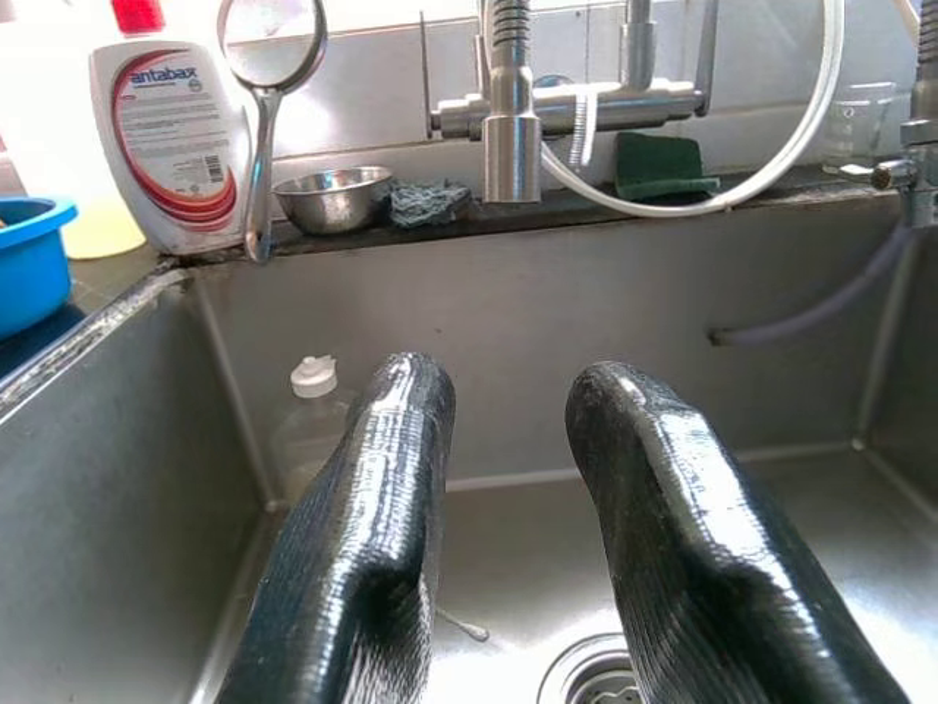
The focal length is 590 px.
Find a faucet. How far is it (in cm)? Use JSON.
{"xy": [509, 113], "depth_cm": 22.2}
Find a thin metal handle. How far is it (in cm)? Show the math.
Position in the image: (258, 241)
Opposite edges: (257, 261), (267, 90)
Apparent size = √((267 - 257)² + (261 - 90)²) = 171 px
Physical size ≈ 11.6 cm
Depth = focal length · physical size / apparent size = 590 · 11.6 / 171 = 40.0 cm
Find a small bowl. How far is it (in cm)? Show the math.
Position in the image: (337, 201)
Opposite edges: (282, 207), (388, 196)
Apparent size = √((388 - 282)² + (207 - 196)²) = 107 px
Physical size ≈ 7.3 cm
Depth = focal length · physical size / apparent size = 590 · 7.3 / 107 = 40.3 cm
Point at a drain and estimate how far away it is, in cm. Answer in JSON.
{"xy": [594, 673], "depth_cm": 36.6}
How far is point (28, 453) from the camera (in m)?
0.248
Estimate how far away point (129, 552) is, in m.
0.309
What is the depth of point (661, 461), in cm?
6.6
